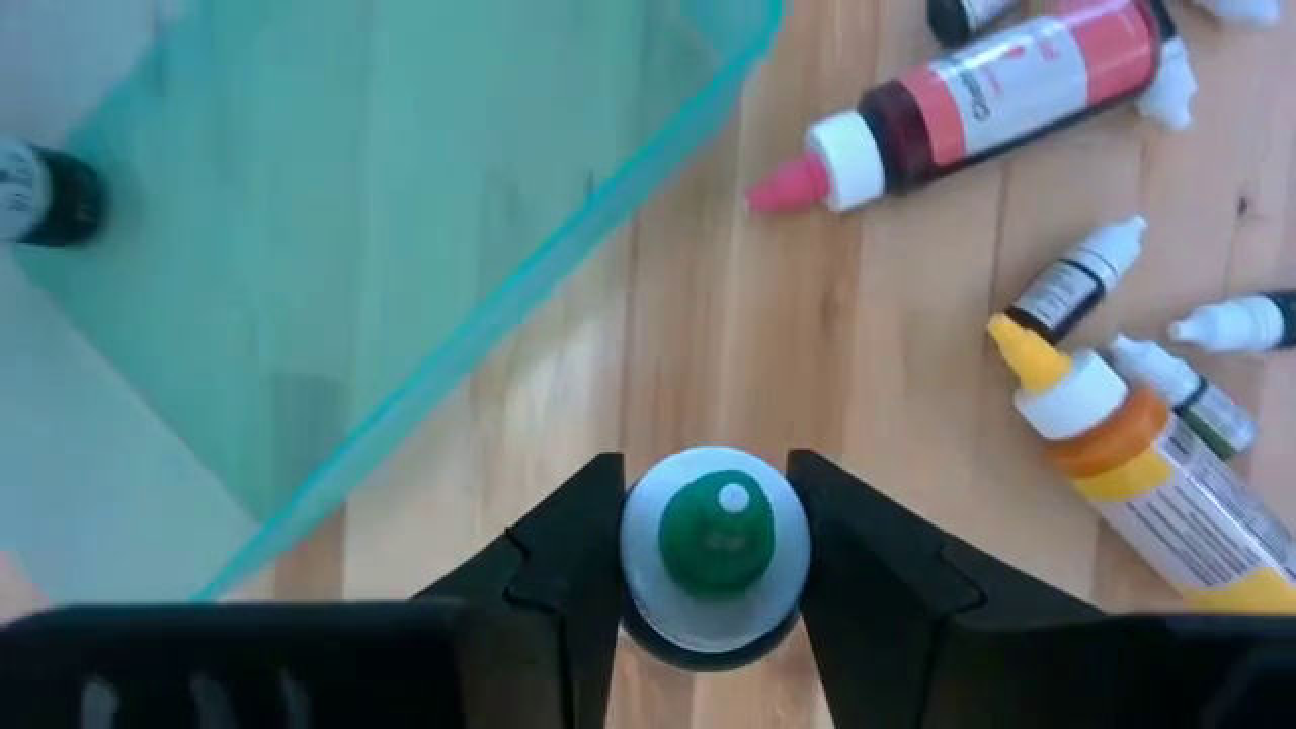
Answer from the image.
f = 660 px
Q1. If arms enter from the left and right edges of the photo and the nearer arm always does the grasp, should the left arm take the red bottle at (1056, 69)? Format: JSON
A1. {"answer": "no"}

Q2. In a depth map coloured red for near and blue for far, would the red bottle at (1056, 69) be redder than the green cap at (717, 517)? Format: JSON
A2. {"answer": "no"}

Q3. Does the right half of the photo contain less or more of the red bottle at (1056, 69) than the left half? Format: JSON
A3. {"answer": "more"}

